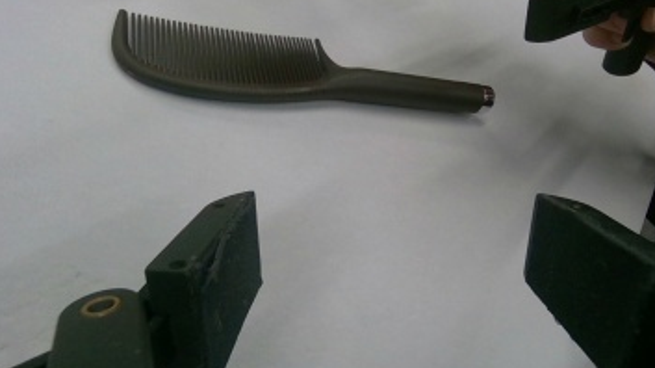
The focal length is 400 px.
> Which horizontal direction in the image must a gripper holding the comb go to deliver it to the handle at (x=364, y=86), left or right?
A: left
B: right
B
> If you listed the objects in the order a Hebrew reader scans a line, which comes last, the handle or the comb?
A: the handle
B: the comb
B
